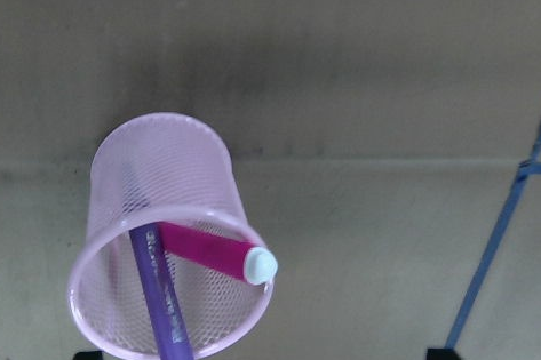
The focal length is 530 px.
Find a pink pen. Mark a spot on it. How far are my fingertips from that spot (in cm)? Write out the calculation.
Where the fingertips would meet: pixel (266, 355), depth ≈ 16.0 cm
Pink pen: pixel (249, 263), depth ≈ 21.6 cm
Ahead = object depth − fingertip depth = 21.6 − 16.0 = 5.6 cm
Right of the fingertips ≈ -0.3 cm
Down from the fingertips ≈ -1.7 cm
Total distance = √(ahead² + right² + down²) = √(5.6² + (-0.3)² + (-1.7)²) = 5.9 cm
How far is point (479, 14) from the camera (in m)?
0.345
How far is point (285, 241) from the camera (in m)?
0.376
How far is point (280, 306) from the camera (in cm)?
39.8
